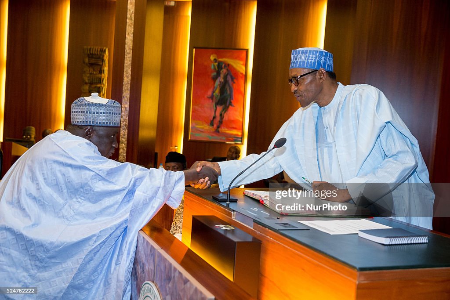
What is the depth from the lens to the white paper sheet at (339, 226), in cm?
185.4
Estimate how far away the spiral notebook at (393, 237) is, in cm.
163.2
